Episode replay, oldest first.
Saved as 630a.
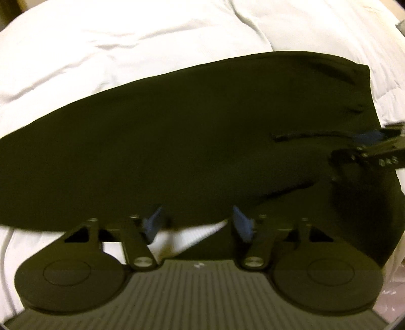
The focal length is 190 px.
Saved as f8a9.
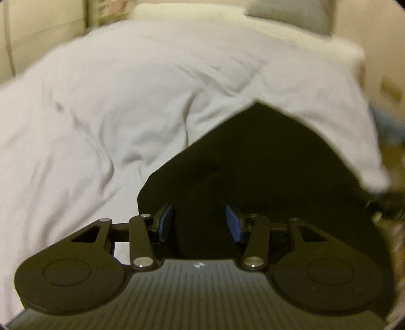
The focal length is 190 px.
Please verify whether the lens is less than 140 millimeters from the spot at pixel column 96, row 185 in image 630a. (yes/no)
no
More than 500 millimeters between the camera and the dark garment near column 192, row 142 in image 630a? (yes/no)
no
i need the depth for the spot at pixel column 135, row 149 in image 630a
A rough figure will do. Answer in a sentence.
The range from the camera to the spot at pixel column 135, row 149 in image 630a is 220 millimeters.
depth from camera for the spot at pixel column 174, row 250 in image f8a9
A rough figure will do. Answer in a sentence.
In camera coordinates, the spot at pixel column 174, row 250 in image f8a9 has a depth of 134 millimeters.
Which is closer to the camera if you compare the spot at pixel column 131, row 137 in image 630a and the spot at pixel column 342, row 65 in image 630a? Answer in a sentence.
In the comparison between the spot at pixel column 131, row 137 in image 630a and the spot at pixel column 342, row 65 in image 630a, the closer to the camera is the spot at pixel column 131, row 137 in image 630a.
